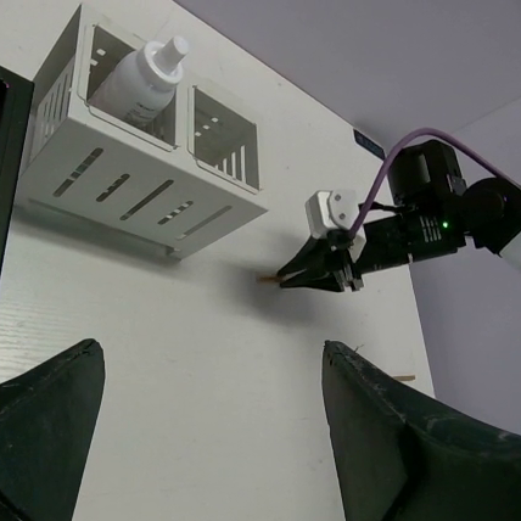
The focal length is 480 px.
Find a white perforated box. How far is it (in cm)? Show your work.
Location: (177, 183)
Edges: (101, 223), (193, 73)
Size in pixels = sqrt((193 - 101)^2 + (223 - 73)^2) = 176 px
True size ≈ 15.2 cm
Depth = focal length * true size / size in pixels = 480 * 15.2 / 176 = 41.5 cm
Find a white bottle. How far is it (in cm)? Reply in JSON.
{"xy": [138, 90], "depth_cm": 33.9}
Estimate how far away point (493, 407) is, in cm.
79.2
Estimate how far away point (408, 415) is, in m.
0.086
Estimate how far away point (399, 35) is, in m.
0.710
